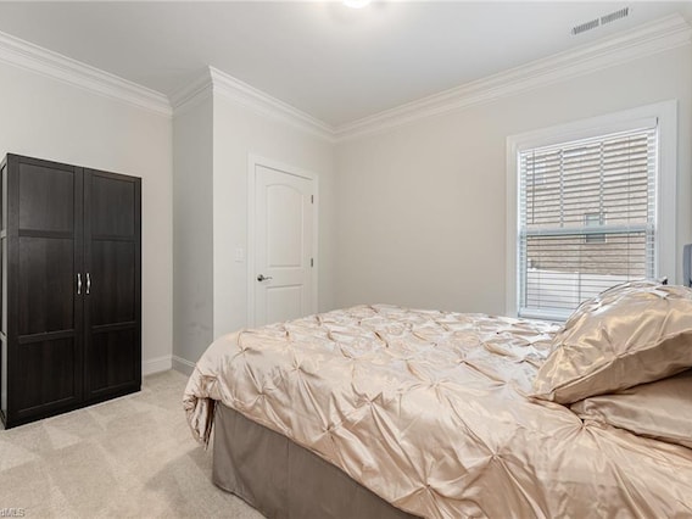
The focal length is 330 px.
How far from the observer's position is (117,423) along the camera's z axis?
2.44 metres

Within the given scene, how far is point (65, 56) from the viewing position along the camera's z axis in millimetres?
2872

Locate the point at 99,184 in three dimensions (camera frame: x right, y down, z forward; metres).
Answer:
(-2.00, -0.61, 2.82)

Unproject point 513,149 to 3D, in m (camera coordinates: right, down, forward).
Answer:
(1.53, -1.00, 2.97)

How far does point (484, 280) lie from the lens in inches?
123

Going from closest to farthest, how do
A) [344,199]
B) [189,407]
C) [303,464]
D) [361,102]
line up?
[303,464]
[189,407]
[361,102]
[344,199]

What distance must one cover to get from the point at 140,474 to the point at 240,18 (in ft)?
9.62

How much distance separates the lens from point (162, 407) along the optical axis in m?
2.69

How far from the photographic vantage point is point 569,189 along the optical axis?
8.99 feet

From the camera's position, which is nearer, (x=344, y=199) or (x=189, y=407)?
(x=189, y=407)

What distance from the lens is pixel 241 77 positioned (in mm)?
3163

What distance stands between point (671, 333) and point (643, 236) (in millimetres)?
2260

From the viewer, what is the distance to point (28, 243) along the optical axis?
248 centimetres

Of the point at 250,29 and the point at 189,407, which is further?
the point at 250,29

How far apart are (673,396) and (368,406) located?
81 centimetres

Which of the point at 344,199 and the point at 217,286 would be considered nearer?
the point at 217,286

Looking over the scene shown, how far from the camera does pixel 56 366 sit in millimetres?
2582

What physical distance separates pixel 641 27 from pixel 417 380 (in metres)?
3.05

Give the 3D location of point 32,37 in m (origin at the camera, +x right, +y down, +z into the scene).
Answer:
(-2.35, -1.67, 2.64)

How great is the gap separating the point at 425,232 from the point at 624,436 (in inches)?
113

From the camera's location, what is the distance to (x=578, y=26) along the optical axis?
2.34 metres

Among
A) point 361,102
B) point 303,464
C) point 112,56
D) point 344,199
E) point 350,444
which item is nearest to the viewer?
point 350,444

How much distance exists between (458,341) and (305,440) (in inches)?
33.0
